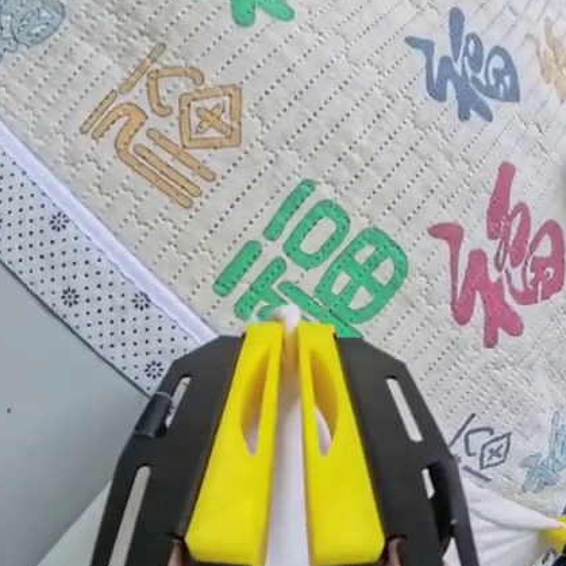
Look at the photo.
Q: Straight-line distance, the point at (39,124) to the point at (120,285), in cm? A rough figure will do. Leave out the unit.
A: 11
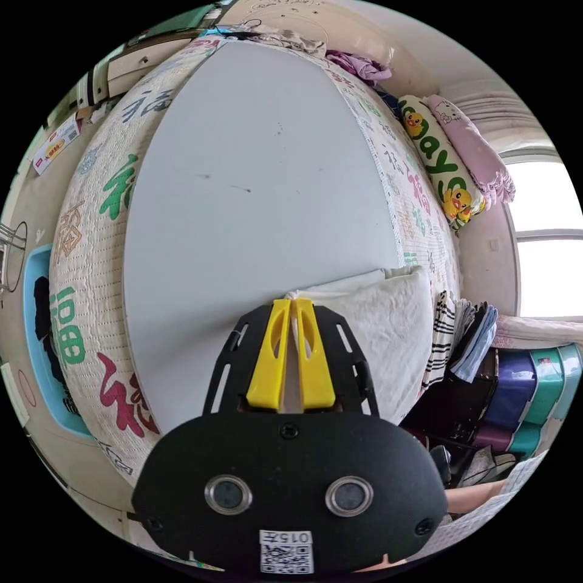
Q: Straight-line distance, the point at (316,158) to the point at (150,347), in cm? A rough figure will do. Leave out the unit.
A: 33
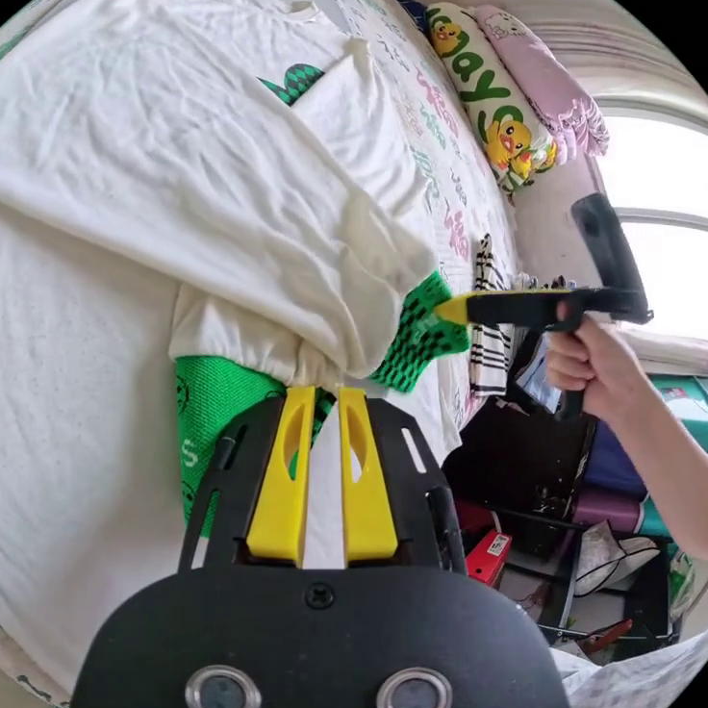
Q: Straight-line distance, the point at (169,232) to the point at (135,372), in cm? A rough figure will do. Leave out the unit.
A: 8
